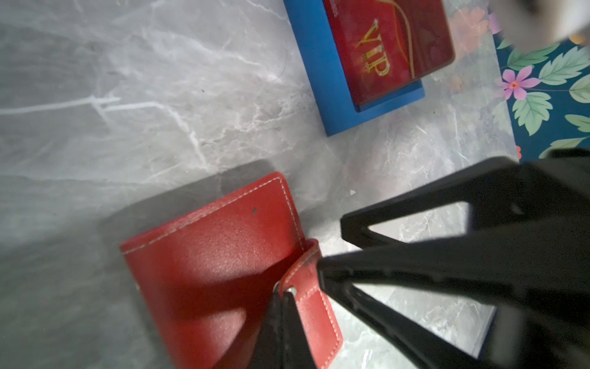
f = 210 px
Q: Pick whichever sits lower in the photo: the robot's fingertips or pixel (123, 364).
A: Pixel (123, 364) is lower in the photo.
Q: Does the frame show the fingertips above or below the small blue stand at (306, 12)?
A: In the frame, the fingertips are below the small blue stand at (306, 12).
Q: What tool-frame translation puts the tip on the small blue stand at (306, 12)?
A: Move the gripper 16 millimetres to the right, 120 millimetres up and 95 millimetres forward.
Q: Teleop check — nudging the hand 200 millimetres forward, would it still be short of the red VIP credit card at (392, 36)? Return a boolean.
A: False
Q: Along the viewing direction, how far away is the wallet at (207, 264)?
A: The camera is 81 millimetres from the wallet at (207, 264).
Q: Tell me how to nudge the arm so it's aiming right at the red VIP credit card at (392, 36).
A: 65 millimetres to the right and 107 millimetres up in the gripper's frame.
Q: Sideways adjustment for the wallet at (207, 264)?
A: Around 29 millimetres to the left.
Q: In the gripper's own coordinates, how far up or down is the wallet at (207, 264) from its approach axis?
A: The wallet at (207, 264) is 25 millimetres up.
